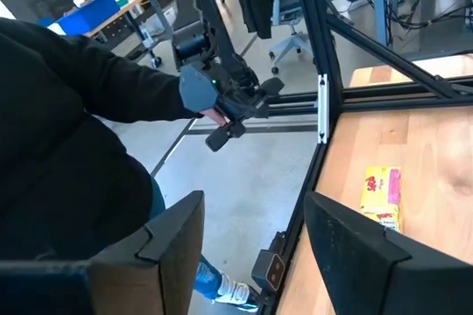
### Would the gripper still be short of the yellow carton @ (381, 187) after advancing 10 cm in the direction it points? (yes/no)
yes

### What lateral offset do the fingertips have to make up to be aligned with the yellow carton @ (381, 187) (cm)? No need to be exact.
18 cm right

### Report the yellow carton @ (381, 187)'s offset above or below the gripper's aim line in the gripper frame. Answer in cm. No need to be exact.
10 cm down

